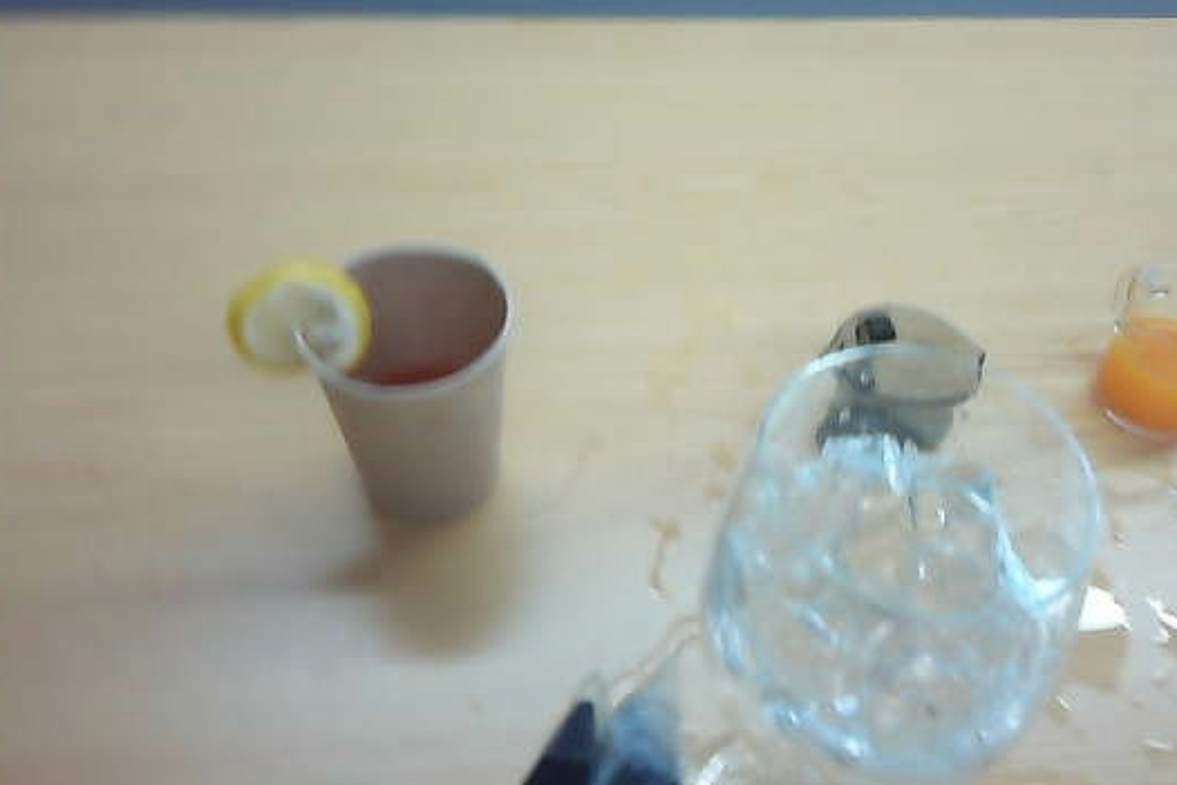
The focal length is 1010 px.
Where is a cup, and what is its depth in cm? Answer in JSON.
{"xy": [419, 408], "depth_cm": 33.7}
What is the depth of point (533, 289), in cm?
50.4
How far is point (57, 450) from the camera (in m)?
0.411
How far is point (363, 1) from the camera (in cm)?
162.8
